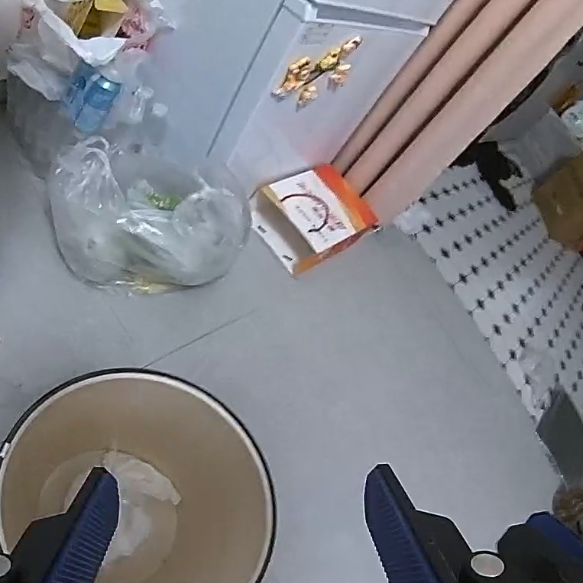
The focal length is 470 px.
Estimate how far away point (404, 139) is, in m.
1.00
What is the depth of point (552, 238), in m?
1.91
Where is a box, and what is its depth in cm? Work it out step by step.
Pixel: (309, 215)
Edges: (282, 180), (338, 252)
Apparent size = √((338 − 282)² + (252 − 180)²) = 91 px
Real size ≈ 21.6 cm
Distance = focal length × real size ÷ apparent size = 470 × 21.6 ÷ 91 = 111.6 cm
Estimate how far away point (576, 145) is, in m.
1.84
